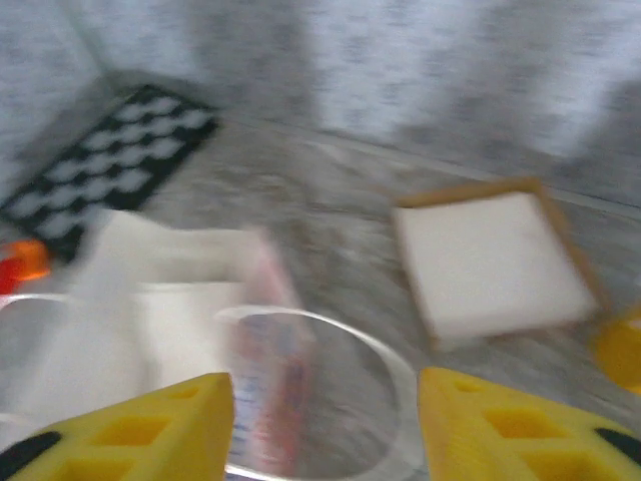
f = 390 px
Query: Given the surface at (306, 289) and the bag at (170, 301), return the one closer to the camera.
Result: The bag at (170, 301).
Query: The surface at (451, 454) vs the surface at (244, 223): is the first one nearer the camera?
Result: Yes.
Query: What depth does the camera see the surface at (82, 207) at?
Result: 61.4 centimeters.
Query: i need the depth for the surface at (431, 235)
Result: 55.3 centimeters.
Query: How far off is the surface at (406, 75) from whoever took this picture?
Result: 57.4 centimeters.
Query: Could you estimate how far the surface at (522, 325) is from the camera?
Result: 47.2 centimeters.
